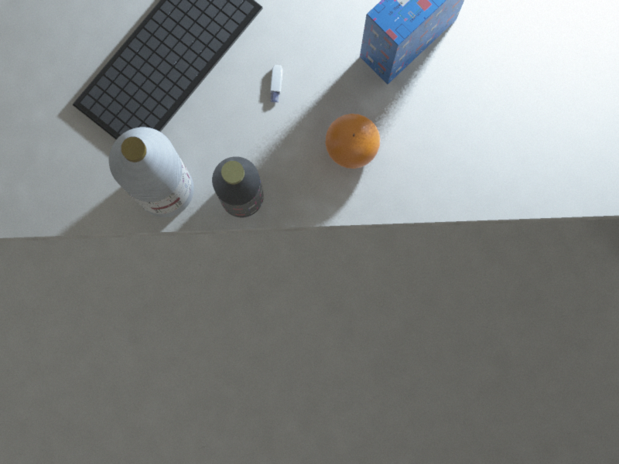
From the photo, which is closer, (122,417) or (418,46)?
(418,46)

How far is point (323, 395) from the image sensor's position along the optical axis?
2451mm

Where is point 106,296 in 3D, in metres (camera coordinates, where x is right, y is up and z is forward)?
(-0.449, -0.143, 2.478)

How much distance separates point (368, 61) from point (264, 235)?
855 millimetres

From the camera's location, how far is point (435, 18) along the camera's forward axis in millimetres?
1575

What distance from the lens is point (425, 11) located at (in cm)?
152.1

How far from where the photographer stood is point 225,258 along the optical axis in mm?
2488

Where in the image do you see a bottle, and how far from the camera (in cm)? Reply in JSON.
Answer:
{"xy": [238, 186], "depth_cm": 152.1}

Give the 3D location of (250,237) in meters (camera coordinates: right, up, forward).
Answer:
(-0.132, -0.013, 2.494)

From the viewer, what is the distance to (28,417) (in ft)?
8.02

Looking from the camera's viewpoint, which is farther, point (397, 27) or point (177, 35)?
point (177, 35)

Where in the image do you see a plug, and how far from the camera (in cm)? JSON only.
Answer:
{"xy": [275, 83], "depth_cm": 170.7}

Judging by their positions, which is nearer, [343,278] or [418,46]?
[418,46]

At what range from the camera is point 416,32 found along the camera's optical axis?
5.062 ft

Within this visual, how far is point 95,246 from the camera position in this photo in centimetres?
249.1

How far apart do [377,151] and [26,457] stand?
121.6 cm

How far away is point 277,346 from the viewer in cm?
246.4

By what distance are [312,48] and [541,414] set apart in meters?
1.11

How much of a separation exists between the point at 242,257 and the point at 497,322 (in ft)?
1.91
